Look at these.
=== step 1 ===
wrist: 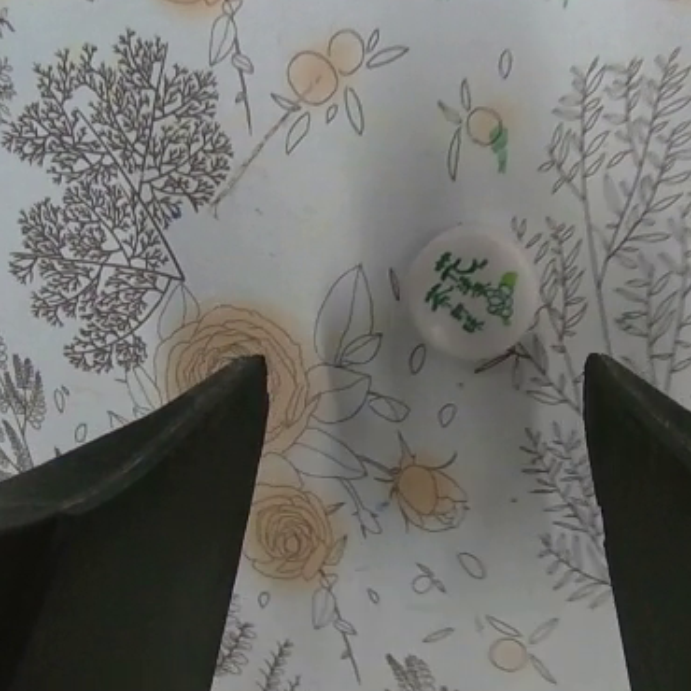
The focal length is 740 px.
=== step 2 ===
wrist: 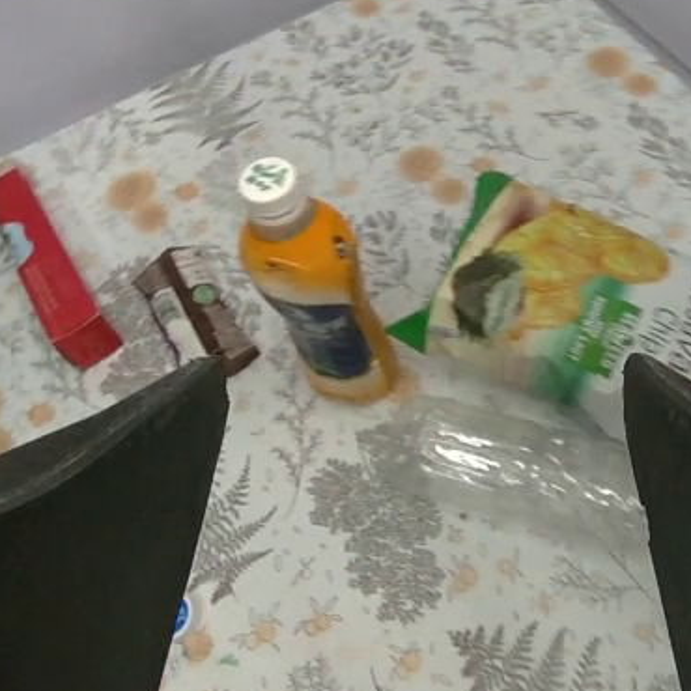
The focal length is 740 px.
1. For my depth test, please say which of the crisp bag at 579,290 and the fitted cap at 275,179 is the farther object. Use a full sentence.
Measured from the camera, the farther of the crisp bag at 579,290 and the fitted cap at 275,179 is the crisp bag.
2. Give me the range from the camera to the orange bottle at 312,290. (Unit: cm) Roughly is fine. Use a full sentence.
Looking through the camera, the orange bottle at 312,290 is about 39 cm away.
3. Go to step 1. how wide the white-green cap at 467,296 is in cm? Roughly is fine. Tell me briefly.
Width-wise, the white-green cap at 467,296 comes in at 3 cm.
